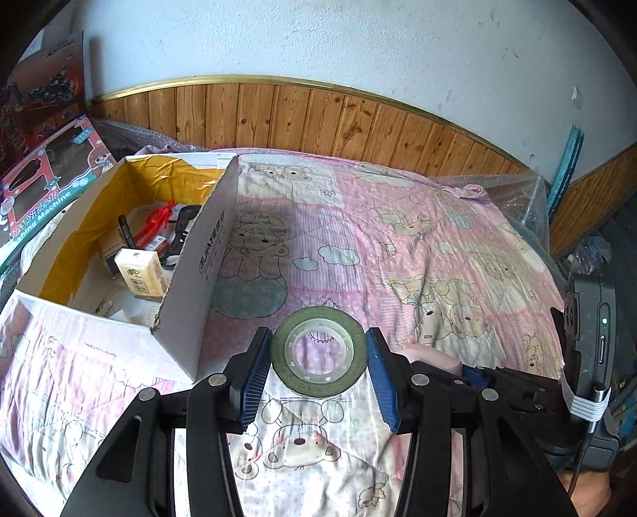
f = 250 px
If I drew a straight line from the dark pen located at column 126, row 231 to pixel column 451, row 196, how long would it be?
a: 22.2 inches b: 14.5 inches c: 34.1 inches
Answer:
c
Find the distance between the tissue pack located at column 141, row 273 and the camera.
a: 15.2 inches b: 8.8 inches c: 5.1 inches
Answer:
b
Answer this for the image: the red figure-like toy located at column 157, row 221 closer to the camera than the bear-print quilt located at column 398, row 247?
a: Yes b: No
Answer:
a
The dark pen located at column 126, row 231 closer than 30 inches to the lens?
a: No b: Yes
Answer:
b
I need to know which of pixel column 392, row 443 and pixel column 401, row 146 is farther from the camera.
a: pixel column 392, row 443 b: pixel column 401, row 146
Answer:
b
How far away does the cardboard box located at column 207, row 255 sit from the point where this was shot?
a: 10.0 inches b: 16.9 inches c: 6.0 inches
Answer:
a
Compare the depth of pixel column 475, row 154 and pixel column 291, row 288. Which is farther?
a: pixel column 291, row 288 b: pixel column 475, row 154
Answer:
b
